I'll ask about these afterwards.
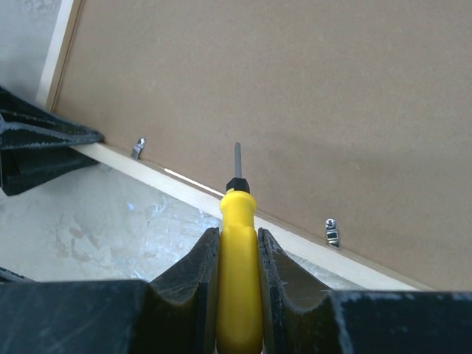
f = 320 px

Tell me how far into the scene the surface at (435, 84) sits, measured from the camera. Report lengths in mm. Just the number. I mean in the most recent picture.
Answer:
211
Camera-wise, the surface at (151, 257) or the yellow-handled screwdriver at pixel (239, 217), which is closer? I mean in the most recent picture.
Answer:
yellow-handled screwdriver at pixel (239, 217)
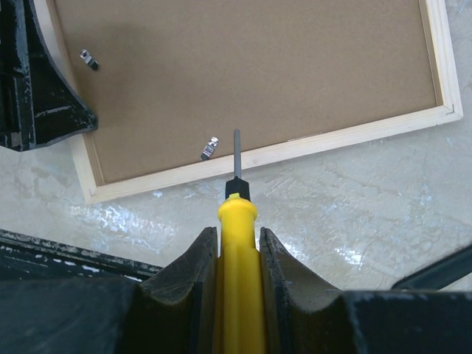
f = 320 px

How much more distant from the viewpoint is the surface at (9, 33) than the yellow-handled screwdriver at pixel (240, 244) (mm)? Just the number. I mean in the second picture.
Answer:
74
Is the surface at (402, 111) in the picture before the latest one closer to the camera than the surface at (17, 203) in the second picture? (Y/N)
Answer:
Y
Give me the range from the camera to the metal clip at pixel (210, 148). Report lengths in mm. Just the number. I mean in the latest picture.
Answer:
290
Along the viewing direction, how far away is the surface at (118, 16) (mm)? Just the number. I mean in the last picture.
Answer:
285
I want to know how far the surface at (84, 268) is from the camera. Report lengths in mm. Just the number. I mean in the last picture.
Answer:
328
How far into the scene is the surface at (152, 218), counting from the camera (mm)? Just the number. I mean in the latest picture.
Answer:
312
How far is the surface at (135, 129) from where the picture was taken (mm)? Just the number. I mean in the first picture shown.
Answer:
292
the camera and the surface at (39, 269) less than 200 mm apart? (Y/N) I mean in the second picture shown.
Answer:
N
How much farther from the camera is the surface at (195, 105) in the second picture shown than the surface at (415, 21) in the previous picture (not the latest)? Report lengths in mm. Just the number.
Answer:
73
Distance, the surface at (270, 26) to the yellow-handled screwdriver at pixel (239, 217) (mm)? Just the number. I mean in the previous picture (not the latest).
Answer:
173
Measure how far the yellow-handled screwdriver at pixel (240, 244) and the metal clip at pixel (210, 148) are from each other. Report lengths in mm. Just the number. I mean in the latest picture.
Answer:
174
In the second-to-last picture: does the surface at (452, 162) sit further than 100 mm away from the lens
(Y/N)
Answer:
Y
